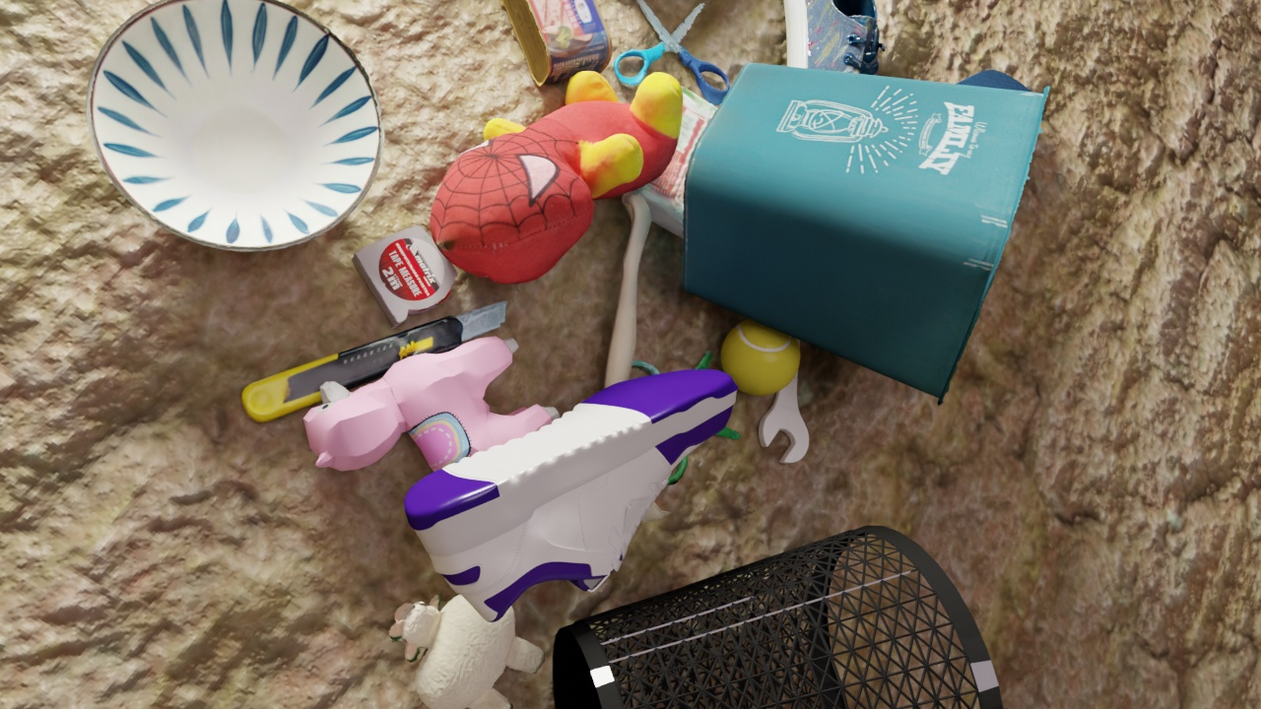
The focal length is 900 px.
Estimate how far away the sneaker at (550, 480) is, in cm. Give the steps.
Edge pixels: (422, 545), (737, 392)
True span across the line of sight: about 23.6 cm
Span in the image = sqrt((737 - 422)^2 + (545 - 392)^2) = 350 px
Depth = focal length * true span / span in the image = 900 * 23.6 / 350 = 60.7 cm
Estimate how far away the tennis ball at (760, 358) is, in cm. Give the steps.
Edge pixels: (720, 358), (800, 358)
True span across the line of sight: about 6.7 cm
Span in the image = 800 - 720 = 80 px
Depth = focal length * true span / span in the image = 900 * 6.7 / 80 = 75.4 cm
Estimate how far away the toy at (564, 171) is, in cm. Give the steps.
Edge pixels: (451, 263), (672, 75)
True span across the line of sight: about 21.7 cm
Span in the image = sqrt((672 - 451)^2 + (263 - 75)^2) = 290 px
Depth = focal length * true span / span in the image = 900 * 21.7 / 290 = 67.3 cm
